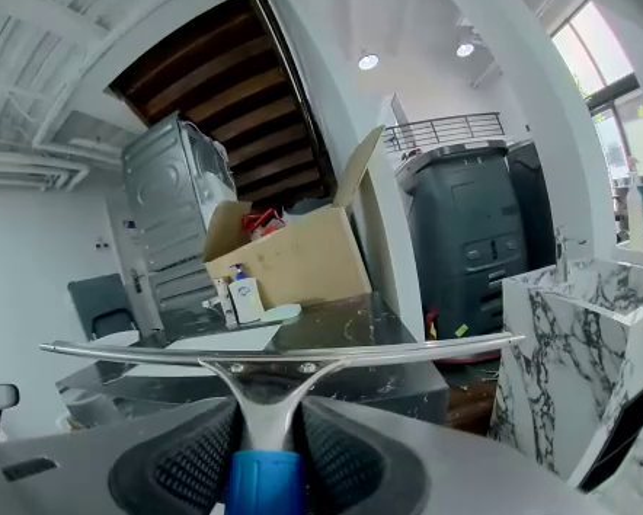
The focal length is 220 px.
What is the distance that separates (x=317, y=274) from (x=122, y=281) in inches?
109.49

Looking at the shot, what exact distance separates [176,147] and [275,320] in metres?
1.10

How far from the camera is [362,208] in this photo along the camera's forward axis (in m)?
1.20

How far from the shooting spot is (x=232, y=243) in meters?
1.03

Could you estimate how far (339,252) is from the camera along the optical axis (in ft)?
2.37

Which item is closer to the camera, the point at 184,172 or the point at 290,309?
the point at 290,309

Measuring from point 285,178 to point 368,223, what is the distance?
1.72 meters

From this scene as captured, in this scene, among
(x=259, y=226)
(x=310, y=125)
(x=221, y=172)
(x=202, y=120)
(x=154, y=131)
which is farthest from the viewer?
(x=310, y=125)

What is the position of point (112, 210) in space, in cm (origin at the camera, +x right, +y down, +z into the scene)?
(-268.8, -74.0, 209.9)

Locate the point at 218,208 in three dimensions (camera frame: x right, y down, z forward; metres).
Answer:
(-0.371, -0.190, 0.755)

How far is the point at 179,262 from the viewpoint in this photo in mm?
1047

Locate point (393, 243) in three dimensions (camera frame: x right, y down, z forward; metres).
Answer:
(0.302, -0.060, 0.943)

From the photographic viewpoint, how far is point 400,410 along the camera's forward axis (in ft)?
0.69

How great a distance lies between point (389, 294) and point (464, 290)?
37.9 centimetres

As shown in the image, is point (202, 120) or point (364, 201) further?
point (202, 120)

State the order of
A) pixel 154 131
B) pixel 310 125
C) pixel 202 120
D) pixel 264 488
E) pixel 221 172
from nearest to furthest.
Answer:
1. pixel 264 488
2. pixel 154 131
3. pixel 221 172
4. pixel 202 120
5. pixel 310 125

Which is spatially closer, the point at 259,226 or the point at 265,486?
the point at 265,486

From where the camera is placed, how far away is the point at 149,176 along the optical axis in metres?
1.01

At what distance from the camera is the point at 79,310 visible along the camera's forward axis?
128.2 centimetres

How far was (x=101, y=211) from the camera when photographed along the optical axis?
1918 millimetres

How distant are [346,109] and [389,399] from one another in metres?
1.08

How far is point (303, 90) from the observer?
77.71 inches

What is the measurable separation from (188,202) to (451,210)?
1312mm
